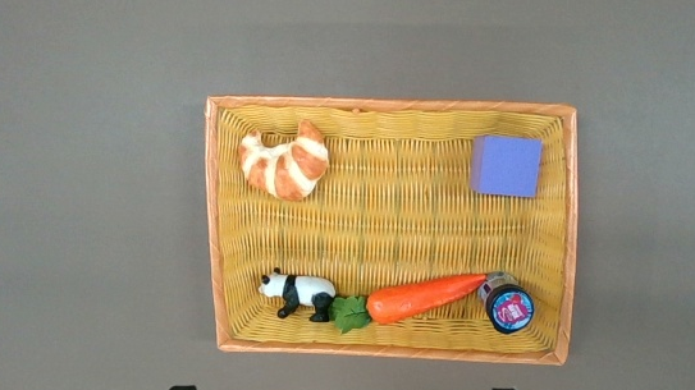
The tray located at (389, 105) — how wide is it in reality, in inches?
11.0

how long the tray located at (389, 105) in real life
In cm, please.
40.1

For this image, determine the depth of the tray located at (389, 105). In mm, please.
524

